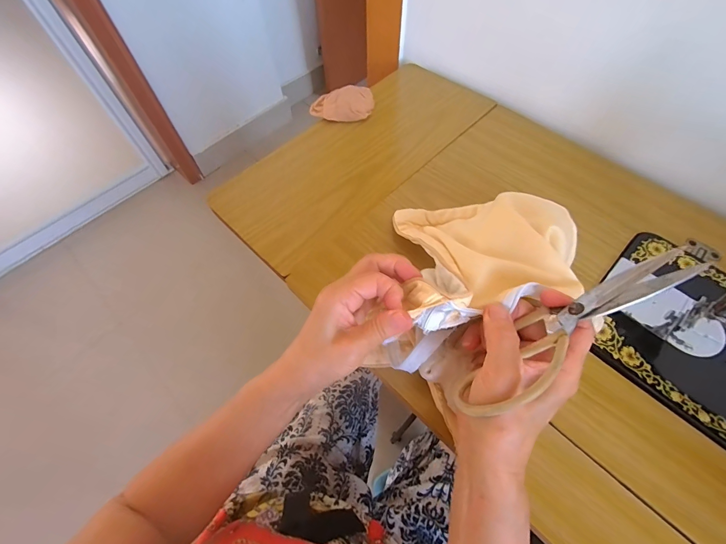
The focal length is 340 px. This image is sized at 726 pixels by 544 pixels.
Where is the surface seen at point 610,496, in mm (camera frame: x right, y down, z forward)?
(203, 185, 278)

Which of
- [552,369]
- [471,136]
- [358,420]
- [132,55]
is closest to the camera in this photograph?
[552,369]

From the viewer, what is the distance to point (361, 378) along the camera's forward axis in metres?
0.615

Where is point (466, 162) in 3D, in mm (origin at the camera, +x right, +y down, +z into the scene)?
(143, -151, 466)

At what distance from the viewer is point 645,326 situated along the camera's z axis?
0.398 meters

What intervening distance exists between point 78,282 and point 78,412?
481 millimetres

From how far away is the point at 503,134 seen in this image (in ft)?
1.603

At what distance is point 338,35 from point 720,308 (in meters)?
1.705

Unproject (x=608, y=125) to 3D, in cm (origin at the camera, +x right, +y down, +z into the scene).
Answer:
(46.1, -27.6, 63.6)

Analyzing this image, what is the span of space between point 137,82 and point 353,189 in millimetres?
1221

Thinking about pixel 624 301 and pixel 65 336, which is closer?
pixel 624 301

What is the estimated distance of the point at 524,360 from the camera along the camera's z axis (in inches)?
8.79

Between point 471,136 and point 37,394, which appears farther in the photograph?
point 37,394

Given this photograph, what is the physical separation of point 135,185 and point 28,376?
822 mm

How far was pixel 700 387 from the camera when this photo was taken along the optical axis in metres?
0.462

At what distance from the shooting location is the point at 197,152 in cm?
141.9

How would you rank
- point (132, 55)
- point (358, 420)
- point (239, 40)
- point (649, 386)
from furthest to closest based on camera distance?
point (239, 40), point (132, 55), point (358, 420), point (649, 386)

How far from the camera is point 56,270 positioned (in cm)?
128.5

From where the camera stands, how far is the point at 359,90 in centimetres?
51.0

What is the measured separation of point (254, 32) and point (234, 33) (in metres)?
0.084

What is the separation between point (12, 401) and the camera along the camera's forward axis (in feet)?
3.819

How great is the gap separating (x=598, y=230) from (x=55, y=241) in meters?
1.775
